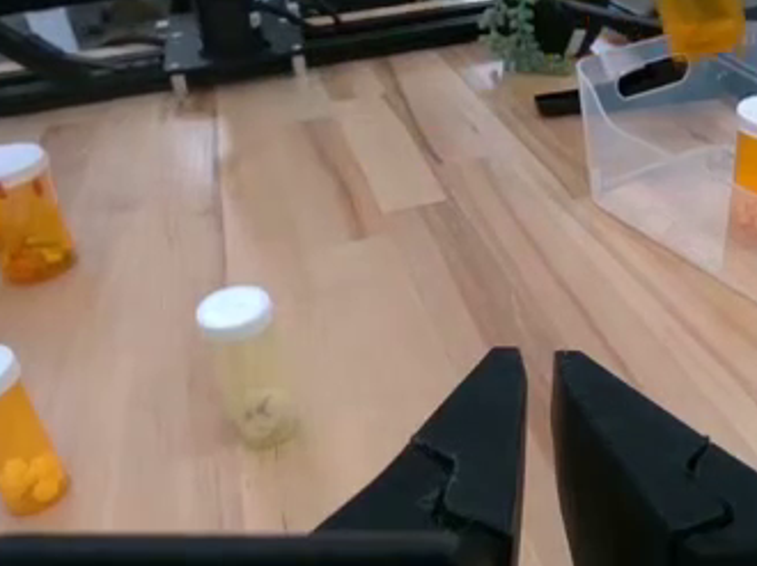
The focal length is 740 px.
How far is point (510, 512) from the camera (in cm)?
6.2
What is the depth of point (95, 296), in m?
0.40
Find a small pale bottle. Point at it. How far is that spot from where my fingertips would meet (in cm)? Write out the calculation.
Where the fingertips would meet: pixel (546, 375), depth ≈ 10.9 cm
Small pale bottle: pixel (237, 310), depth ≈ 27.5 cm
Forward = object depth - fingertip depth = 27.5 - 10.9 = 16.6 cm
Right of the fingertips ≈ -9.8 cm
Down from the fingertips ≈ 0.4 cm
Distance = sqrt(forward^2 + right^2 + down^2) = sqrt(16.6^2 + (-9.8)^2 + 0.4^2) = 19.3 cm
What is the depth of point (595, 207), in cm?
45.0
